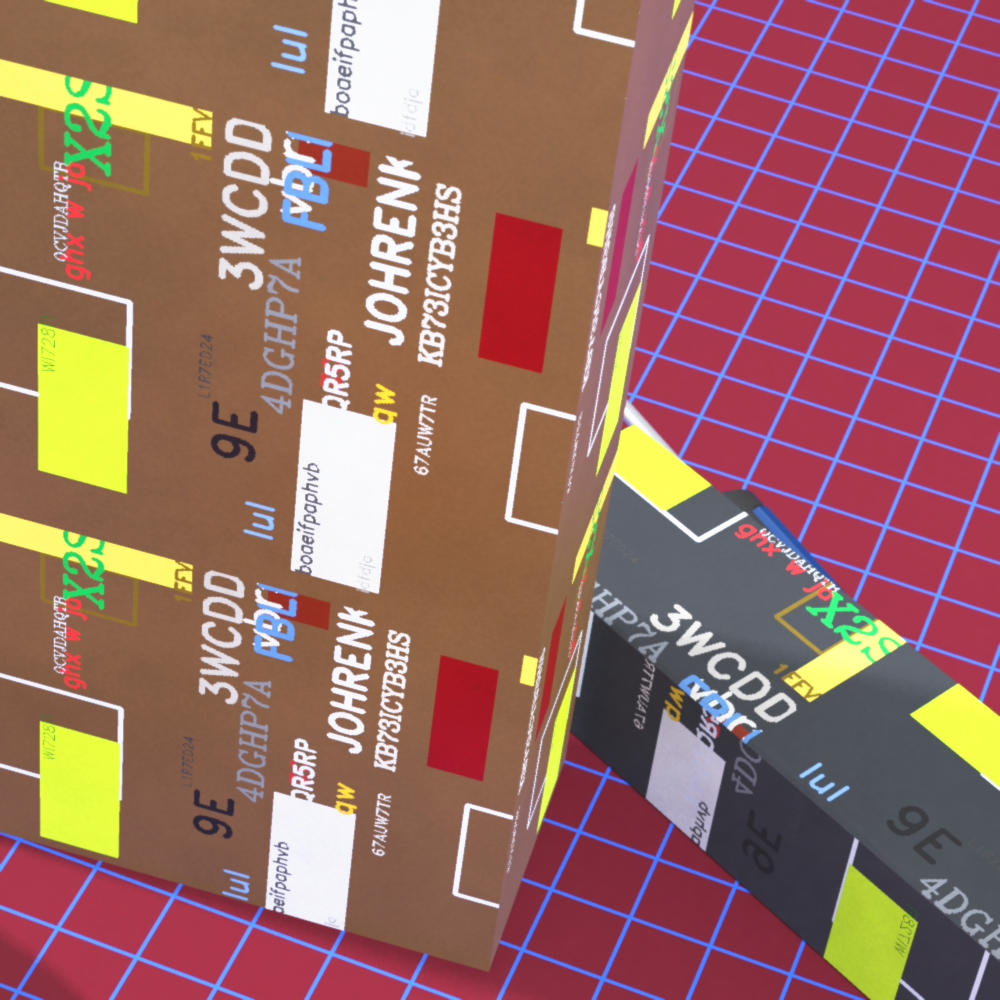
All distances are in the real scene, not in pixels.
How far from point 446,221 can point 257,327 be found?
4.1cm

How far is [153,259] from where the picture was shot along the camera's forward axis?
0.468 m

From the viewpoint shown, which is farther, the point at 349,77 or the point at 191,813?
the point at 191,813

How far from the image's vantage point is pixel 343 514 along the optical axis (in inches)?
19.40

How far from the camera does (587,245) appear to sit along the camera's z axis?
443 millimetres

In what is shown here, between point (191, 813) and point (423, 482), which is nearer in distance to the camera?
point (423, 482)

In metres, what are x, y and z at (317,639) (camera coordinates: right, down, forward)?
(-0.031, 0.024, 0.514)

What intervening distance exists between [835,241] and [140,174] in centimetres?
30.9

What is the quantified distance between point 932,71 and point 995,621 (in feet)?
0.673

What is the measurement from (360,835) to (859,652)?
0.106 meters

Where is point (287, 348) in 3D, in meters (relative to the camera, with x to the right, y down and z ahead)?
(-0.033, -0.024, 0.473)

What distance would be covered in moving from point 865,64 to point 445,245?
36.6 cm

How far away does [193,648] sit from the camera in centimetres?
52.3

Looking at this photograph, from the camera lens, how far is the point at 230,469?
493 mm

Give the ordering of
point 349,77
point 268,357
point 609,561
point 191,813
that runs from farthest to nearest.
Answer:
point 609,561 > point 191,813 > point 268,357 > point 349,77

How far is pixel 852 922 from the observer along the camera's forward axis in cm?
55.8

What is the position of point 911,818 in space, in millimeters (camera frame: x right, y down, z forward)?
(75, 58, 550)

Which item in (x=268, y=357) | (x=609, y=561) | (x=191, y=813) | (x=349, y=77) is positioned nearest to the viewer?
(x=349, y=77)

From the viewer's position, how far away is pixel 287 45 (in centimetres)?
43.5

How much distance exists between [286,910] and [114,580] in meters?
0.082

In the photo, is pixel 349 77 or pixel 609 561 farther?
pixel 609 561

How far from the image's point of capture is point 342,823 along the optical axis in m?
0.543

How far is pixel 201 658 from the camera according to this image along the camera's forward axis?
0.525 metres
